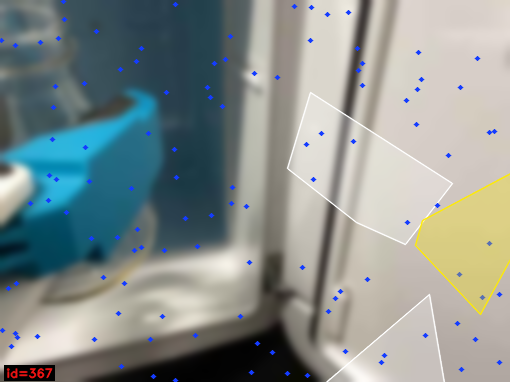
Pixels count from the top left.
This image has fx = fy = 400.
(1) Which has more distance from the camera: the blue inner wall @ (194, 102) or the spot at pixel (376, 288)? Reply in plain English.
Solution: The blue inner wall @ (194, 102).
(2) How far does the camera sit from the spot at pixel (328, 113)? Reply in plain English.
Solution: Close to 19.0 cm.
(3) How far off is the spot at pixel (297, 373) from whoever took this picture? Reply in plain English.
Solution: Roughly 27.2 cm from the viewpoint.
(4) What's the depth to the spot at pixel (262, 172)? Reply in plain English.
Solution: The spot at pixel (262, 172) sits about 23.4 cm away.
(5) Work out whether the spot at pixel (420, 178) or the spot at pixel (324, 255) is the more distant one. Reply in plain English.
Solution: I'd go with the spot at pixel (324, 255).
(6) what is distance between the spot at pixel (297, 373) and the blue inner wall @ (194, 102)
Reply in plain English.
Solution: Straight line: 26.6 cm.
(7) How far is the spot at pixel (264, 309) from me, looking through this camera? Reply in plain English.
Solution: I'd estimate 28.5 cm.
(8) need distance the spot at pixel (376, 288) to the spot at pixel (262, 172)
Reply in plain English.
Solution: 8.8 cm or so.
